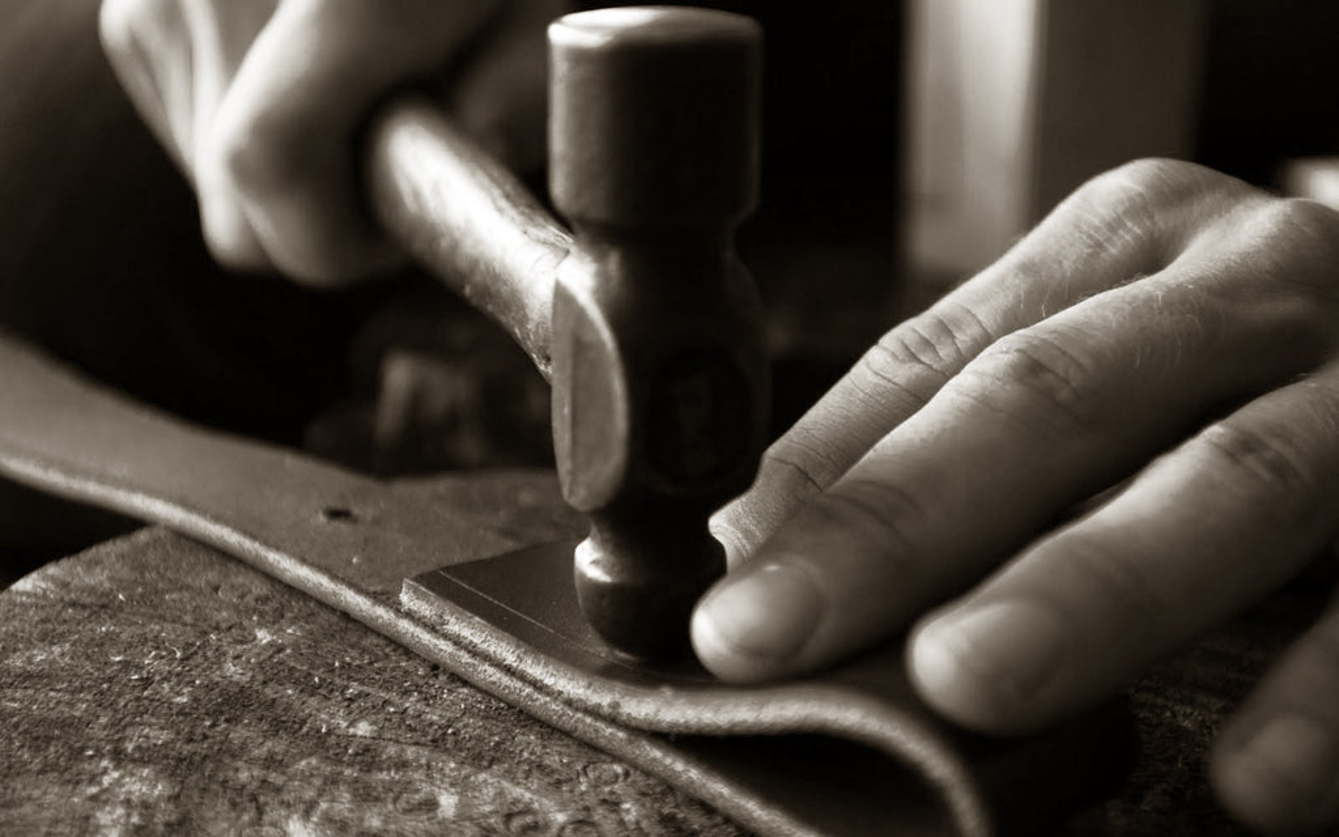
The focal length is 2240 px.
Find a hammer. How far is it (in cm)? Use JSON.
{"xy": [619, 285], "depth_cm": 31.0}
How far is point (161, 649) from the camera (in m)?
0.354
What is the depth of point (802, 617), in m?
0.306
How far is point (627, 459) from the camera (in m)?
0.310
